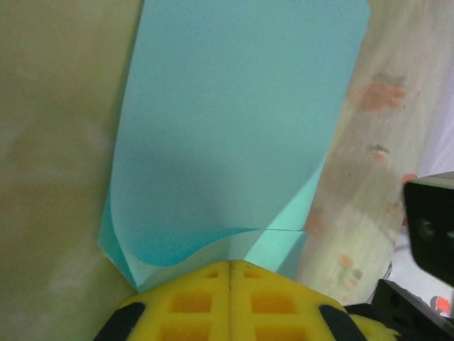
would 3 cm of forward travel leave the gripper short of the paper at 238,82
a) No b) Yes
a
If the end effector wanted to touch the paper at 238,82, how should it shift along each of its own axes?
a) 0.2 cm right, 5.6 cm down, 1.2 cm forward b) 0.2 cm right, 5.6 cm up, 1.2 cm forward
b
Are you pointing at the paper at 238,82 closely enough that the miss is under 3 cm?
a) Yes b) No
b
